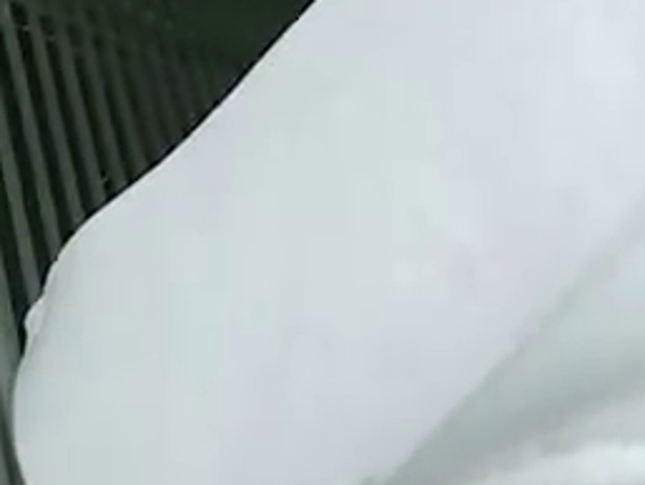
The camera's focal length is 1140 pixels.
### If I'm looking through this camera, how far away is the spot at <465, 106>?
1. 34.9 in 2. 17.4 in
2

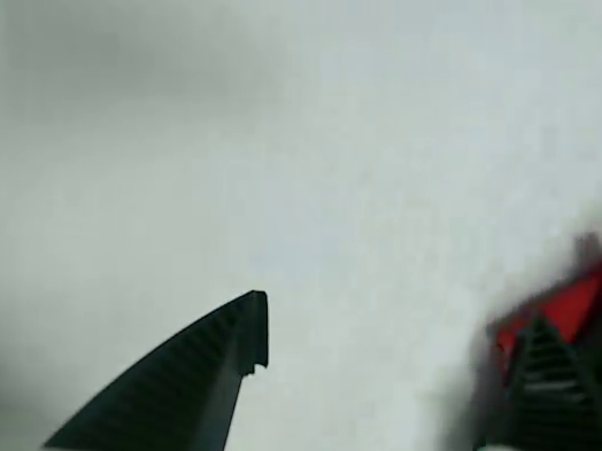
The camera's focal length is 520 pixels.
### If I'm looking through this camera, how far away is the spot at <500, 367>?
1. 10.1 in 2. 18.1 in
1

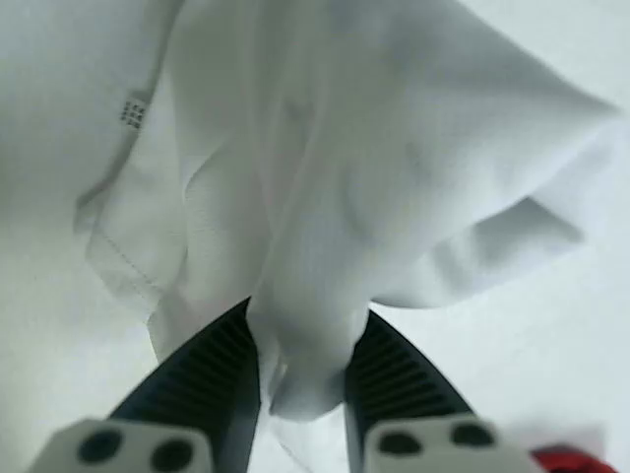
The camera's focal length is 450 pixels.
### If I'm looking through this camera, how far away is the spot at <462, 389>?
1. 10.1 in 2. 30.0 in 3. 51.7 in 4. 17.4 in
1

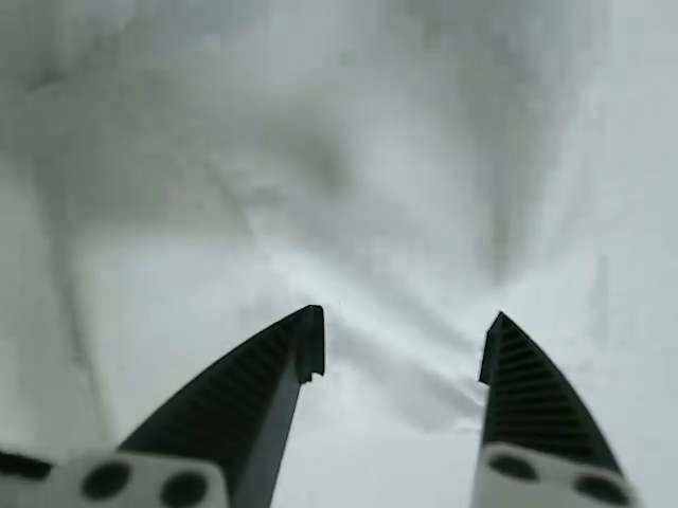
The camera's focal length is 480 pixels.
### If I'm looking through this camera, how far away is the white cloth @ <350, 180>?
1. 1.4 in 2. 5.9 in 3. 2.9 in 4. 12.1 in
2

